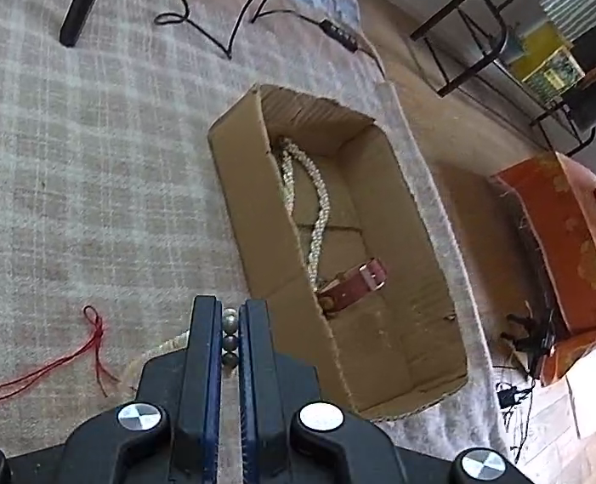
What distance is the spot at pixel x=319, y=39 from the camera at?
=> 65.2 centimetres
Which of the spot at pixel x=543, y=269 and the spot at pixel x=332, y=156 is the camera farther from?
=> the spot at pixel x=543, y=269
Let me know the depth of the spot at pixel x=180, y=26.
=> 46.0 centimetres
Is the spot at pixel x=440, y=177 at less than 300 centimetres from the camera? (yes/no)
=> yes
